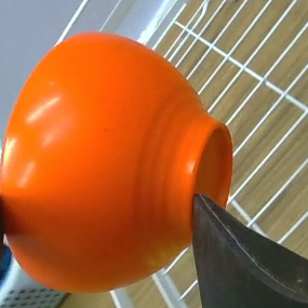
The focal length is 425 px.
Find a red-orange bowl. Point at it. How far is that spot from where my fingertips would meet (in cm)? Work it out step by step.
Where the fingertips would meet: pixel (99, 204), depth: about 14.9 cm
Red-orange bowl: pixel (104, 162), depth: about 13.4 cm
Ahead = object depth - fingertip depth = 13.4 - 14.9 = -1.5 cm
Right of the fingertips: about 0.2 cm
Down from the fingertips: about -1.5 cm
Total distance = sqrt(ahead^2 + right^2 + down^2) = sqrt((-1.5)^2 + 0.2^2 + (-1.5)^2) = 2.1 cm
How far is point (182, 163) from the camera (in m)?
0.142
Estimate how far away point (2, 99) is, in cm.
59.2
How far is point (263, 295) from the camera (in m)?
0.074
